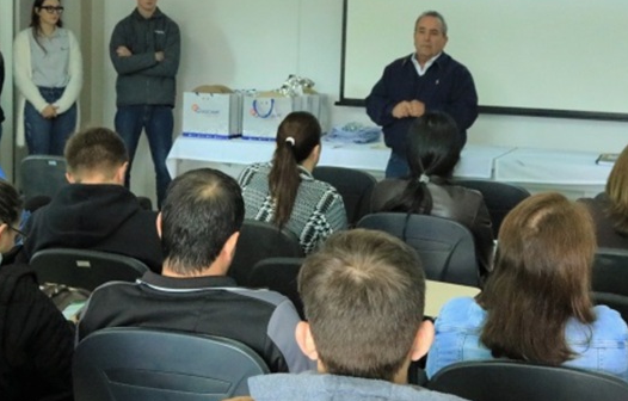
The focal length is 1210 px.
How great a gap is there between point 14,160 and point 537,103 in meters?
3.94

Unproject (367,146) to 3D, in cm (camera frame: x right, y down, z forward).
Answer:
(32, -32, 720)

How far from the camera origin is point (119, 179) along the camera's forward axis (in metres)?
3.88

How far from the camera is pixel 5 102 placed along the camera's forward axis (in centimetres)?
878

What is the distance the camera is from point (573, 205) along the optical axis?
8.60 feet

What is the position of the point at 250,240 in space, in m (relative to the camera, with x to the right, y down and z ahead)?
(-0.20, 0.13, 3.86)

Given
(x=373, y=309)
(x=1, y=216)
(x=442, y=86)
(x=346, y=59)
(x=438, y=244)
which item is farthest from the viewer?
(x=346, y=59)

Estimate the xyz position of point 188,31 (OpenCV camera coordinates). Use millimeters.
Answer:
(-861, -1154, 8314)

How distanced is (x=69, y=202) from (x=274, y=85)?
4.57 meters

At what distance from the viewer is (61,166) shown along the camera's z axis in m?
5.50

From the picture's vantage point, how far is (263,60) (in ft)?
26.7

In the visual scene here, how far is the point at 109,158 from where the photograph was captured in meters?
3.83

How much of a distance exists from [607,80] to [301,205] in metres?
3.61

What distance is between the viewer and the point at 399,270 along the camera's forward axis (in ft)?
5.78

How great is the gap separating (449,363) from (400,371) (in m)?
0.81

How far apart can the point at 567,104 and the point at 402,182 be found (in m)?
3.21

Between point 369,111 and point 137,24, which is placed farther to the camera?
point 137,24

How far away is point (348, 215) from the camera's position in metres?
5.31

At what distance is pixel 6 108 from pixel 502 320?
687 centimetres

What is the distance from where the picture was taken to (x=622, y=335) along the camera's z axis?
2488mm

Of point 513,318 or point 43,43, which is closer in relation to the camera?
point 513,318

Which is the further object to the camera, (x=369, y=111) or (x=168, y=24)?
(x=168, y=24)

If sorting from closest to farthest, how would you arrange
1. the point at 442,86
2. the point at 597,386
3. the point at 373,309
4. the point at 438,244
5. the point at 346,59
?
1. the point at 373,309
2. the point at 597,386
3. the point at 438,244
4. the point at 442,86
5. the point at 346,59
